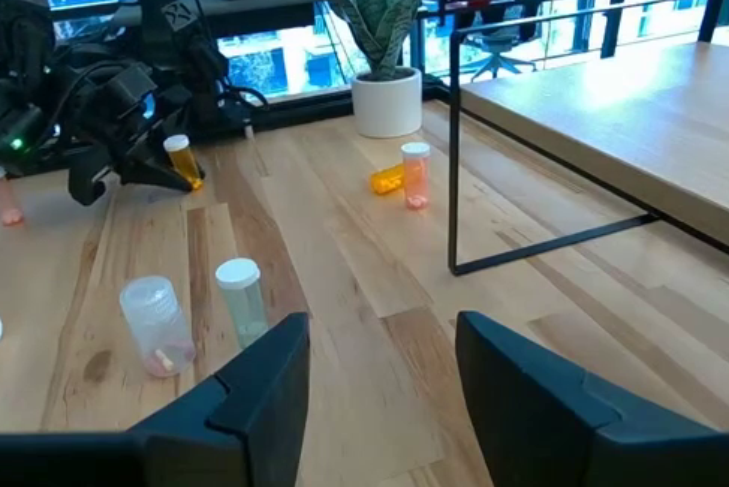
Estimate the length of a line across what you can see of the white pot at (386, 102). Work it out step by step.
Physical size ≈ 9.1 cm
Edges: (354, 102), (421, 102)
Apparent size = 421 − 354 = 67 px
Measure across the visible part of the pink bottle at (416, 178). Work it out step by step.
Physical size ≈ 6.6 cm
Edges: (416, 143), (416, 209)
Apparent size = 209 − 143 = 66 px
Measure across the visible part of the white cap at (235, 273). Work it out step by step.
Physical size ≈ 2.9 cm
Edges: (216, 273), (259, 273)
Apparent size = 259 − 216 = 43 px
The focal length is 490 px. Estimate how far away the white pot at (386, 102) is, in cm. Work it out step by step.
Distance = focal length × physical size ÷ apparent size = 490 × 9.1 ÷ 67 = 66.6 cm
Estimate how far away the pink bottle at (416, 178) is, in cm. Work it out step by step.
Distance = focal length × physical size ÷ apparent size = 490 × 6.6 ÷ 66 = 49.0 cm
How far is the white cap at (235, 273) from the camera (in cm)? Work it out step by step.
Distance = focal length × physical size ÷ apparent size = 490 × 2.9 ÷ 43 = 33.0 cm
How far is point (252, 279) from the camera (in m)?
0.310
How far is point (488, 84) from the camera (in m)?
0.305
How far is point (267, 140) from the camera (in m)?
0.704
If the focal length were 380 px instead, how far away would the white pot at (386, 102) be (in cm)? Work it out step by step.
Distance = focal length × physical size ÷ apparent size = 380 × 9.1 ÷ 67 = 51.6 cm
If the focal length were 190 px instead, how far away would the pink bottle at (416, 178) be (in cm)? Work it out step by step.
Distance = focal length × physical size ÷ apparent size = 190 × 6.6 ÷ 66 = 19.0 cm
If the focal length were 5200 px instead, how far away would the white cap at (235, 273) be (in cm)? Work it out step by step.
Distance = focal length × physical size ÷ apparent size = 5200 × 2.9 ÷ 43 = 350.7 cm
